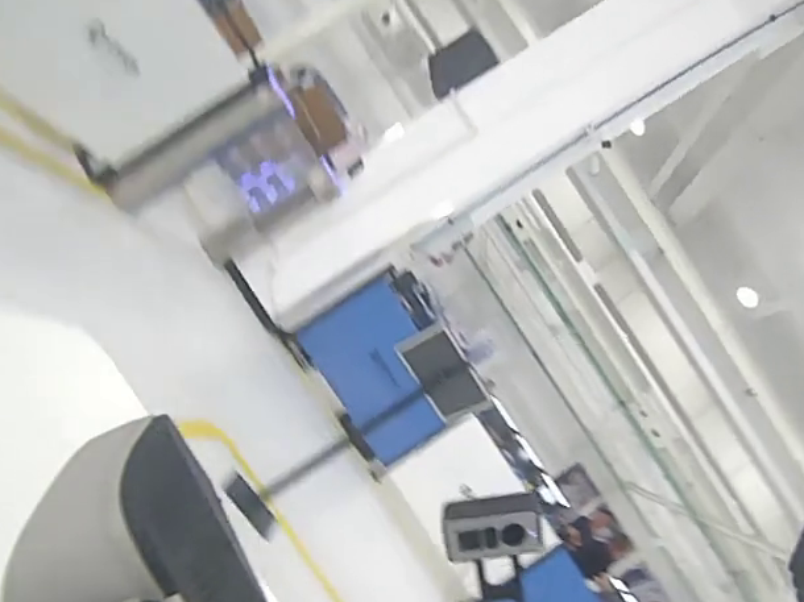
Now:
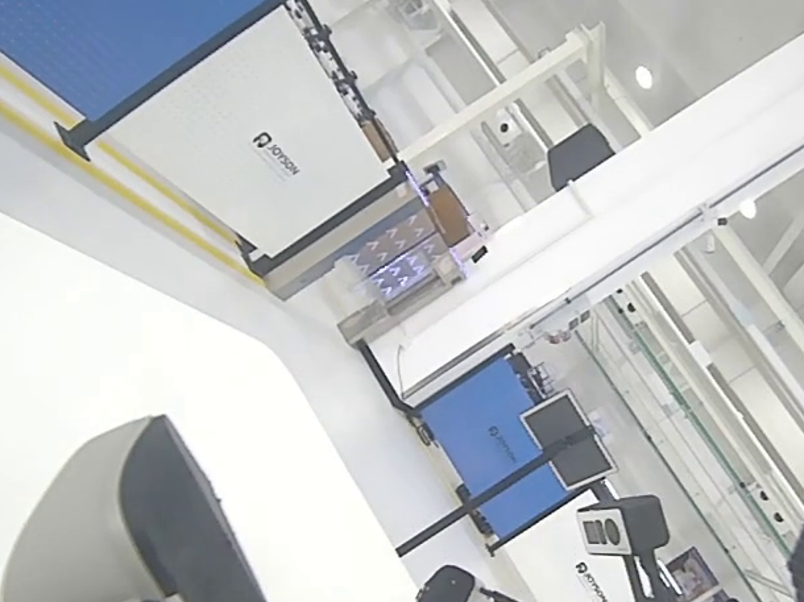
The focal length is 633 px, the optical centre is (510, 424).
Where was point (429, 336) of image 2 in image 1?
[302, 256]
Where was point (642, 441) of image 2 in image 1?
[529, 359]
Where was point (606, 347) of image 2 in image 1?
[495, 263]
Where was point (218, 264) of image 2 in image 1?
[52, 177]
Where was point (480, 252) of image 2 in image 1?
[356, 165]
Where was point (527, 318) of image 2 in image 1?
[408, 238]
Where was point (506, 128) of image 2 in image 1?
[388, 19]
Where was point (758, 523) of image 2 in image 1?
[637, 438]
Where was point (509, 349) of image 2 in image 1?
[390, 271]
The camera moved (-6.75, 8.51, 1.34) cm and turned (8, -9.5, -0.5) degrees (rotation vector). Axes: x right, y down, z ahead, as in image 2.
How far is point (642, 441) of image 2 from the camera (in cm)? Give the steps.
Same point in image 1: (529, 359)
Lens distortion: small
Without the rotation = (529, 359) rotated by (-8, 9.5, 0.5) degrees = (636, 448)
Parallax in y = 448 - 441 = 7 px, too small to triangulate
Depth by eye ~ 599.4 cm
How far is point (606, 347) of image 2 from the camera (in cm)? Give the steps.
Same point in image 1: (495, 263)
Lens distortion: small
Without the rotation = (495, 263) rotated by (-8, 9.5, 0.5) degrees = (601, 354)
Parallax in y = 354 - 347 = 7 px, too small to triangulate
Depth by eye ~ 600.7 cm
